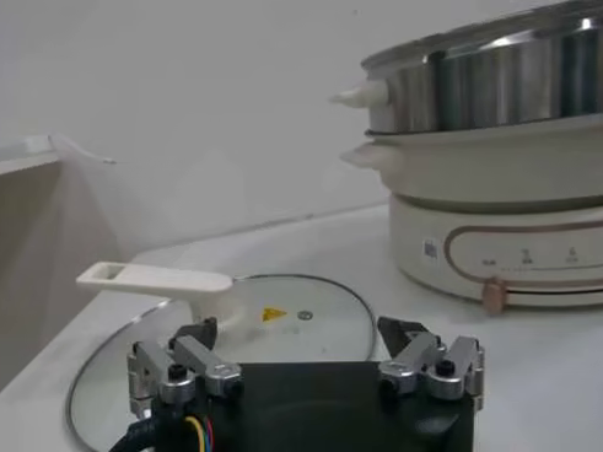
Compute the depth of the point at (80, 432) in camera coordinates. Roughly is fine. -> Approx. 30 centimeters
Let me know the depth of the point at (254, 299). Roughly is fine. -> Approx. 46 centimeters
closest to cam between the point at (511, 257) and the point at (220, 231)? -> The point at (511, 257)
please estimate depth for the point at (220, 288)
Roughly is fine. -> Approx. 36 centimeters
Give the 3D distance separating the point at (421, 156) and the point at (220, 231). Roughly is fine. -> Approx. 49 centimeters
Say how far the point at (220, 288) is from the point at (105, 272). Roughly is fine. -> Approx. 12 centimeters
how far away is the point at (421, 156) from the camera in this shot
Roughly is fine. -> Approx. 35 centimeters
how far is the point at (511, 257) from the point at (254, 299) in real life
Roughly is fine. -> Approx. 27 centimeters
